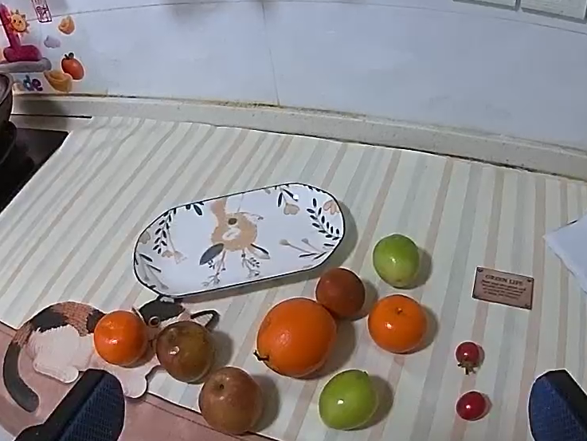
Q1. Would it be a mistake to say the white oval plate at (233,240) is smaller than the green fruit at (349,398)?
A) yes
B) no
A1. A

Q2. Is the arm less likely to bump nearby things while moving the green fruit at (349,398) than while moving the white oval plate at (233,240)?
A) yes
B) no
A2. A

